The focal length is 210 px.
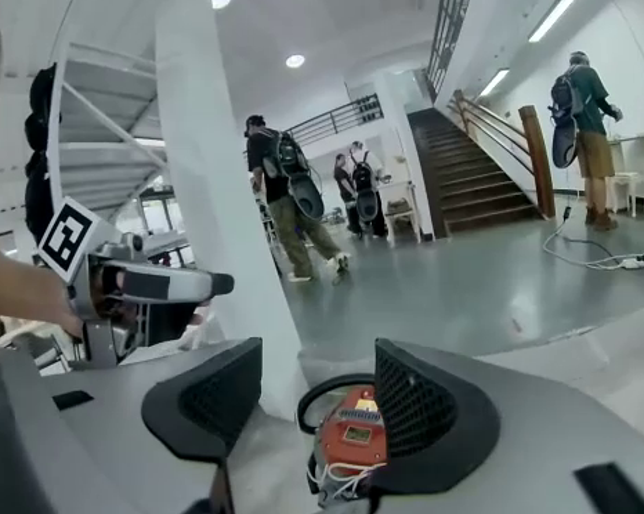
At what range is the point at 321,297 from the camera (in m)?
1.593

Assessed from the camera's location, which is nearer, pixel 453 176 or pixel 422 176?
pixel 422 176

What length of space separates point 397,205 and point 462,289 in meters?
1.631

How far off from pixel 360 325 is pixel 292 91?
721.6cm

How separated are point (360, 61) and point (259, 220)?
6.962 metres

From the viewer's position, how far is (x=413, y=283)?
1396 mm

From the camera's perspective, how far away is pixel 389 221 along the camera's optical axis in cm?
249.6

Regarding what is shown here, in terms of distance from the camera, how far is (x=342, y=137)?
17.840 ft

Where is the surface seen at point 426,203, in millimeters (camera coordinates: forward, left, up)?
(2113, -1147, 570)

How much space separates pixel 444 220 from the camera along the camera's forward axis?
2083 mm

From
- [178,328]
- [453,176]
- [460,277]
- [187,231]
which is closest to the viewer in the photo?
[178,328]

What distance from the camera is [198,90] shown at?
0.591m

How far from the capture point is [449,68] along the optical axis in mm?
2606

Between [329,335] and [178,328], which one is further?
[329,335]

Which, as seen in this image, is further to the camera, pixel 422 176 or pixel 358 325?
pixel 422 176

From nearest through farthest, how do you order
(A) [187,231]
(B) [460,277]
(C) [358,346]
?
(A) [187,231], (C) [358,346], (B) [460,277]

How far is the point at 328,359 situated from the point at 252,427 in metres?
0.534

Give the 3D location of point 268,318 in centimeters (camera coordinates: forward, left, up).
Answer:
(86.8, 22.7, -26.8)

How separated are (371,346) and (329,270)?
1.293 m

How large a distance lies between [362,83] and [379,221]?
5.006 m

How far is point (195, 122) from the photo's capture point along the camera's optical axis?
1.934 feet

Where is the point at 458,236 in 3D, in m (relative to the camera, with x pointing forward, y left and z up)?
(2.031, -1.469, 0.199)

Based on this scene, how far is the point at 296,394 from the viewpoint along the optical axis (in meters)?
0.966
